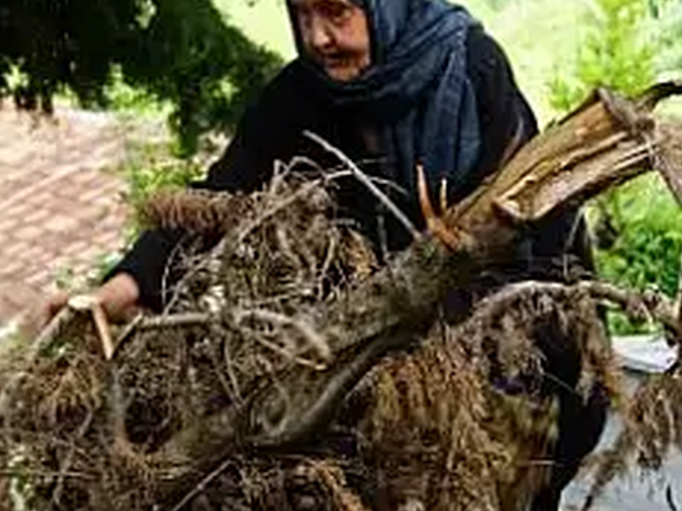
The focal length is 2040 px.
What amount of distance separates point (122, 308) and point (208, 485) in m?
0.38

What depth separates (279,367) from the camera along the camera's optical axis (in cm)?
284

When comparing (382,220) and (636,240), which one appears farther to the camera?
(636,240)

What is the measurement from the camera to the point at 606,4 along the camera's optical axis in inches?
478

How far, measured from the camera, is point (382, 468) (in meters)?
3.01

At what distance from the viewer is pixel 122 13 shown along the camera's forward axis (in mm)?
5440

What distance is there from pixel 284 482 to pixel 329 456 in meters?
0.08

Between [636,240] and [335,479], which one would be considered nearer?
[335,479]

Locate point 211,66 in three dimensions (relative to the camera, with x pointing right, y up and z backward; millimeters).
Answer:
(-361, 525, -5725)

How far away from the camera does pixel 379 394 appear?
296 centimetres

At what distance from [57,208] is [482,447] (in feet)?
55.6

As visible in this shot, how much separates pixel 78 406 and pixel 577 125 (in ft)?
2.97

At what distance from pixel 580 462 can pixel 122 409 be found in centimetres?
101

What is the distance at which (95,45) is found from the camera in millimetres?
5410

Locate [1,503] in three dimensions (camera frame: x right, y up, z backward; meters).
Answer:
(-0.46, -0.33, -2.74)

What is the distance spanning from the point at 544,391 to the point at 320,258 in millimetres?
577

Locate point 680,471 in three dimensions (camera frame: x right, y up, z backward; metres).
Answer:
(1.01, -0.64, -5.98)

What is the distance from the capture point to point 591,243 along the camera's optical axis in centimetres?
343

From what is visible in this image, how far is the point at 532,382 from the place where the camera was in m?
3.37

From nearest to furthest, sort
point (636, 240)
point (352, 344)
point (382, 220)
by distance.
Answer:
1. point (352, 344)
2. point (382, 220)
3. point (636, 240)

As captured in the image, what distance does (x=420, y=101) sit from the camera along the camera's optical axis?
3331mm

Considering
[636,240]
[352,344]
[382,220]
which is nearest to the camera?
[352,344]
